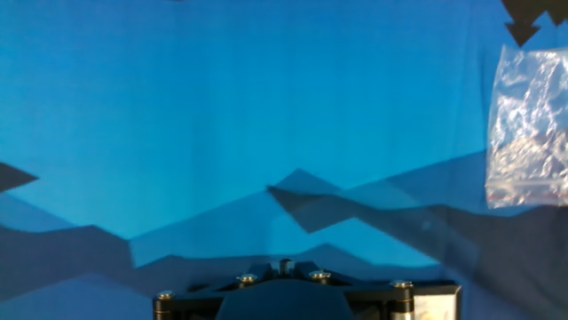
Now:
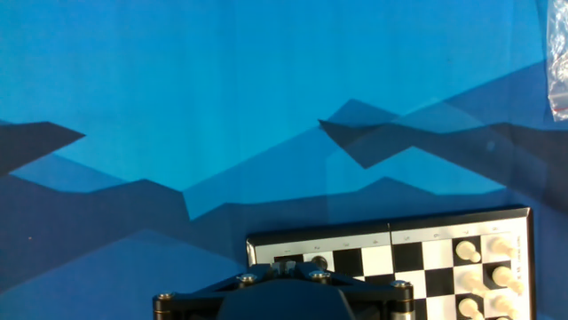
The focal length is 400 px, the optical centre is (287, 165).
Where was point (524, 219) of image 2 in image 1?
[452, 296]
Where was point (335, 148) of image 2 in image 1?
[280, 213]
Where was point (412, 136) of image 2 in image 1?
[354, 208]
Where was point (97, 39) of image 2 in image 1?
[58, 88]
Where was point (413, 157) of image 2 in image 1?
[353, 228]
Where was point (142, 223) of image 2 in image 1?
[87, 267]
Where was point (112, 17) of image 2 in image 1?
[75, 69]
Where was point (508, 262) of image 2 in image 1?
out of view
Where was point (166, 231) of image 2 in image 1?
[110, 276]
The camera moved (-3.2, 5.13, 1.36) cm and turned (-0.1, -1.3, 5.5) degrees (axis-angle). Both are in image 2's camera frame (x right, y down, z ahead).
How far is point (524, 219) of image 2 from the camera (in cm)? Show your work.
Match in image 1: (452, 296)
Lens distortion: small
Corrected for the turn = (452, 296) rotated by (0.1, 1.3, -5.5) degrees = (475, 280)
Parallax in y = 280 - 219 = 61 px
Pixels from centre = 280 - 165 = 115 px
Depth = (focal length * move down - pixels from centre * move ahead) / parallax = (400 * 5.13 - 115 * 1.36) / 61 = (2052 - 156.4) / 61 = 1895.6 / 61 = 31.1 cm
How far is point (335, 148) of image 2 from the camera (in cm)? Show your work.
Match in image 1: (280, 213)
Lens distortion: small
Corrected for the turn = (280, 213) rotated by (0.1, 1.3, -5.5) degrees = (294, 212)
Parallax in y = 212 - 148 = 64 px
Pixels from centre = 212 - 165 = 47 px
Depth = (focal length * move down - pixels from centre * move ahead) / parallax = (400 * 5.13 - 47 * 1.36) / 64 = (2052 - 63.92) / 64 = 1988.08 / 64 = 31.1 cm
